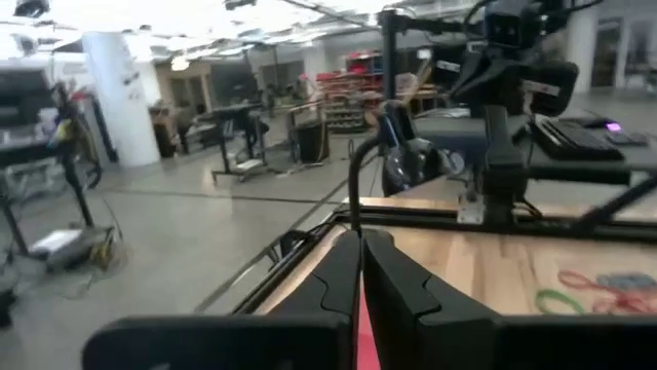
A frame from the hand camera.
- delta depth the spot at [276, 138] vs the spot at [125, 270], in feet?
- 8.2 ft
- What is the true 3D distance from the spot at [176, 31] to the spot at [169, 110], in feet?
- 3.7 ft
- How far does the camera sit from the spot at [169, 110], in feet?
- 16.5 ft
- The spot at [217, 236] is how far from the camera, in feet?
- 8.7 ft
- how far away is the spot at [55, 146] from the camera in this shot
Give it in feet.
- 7.9 ft
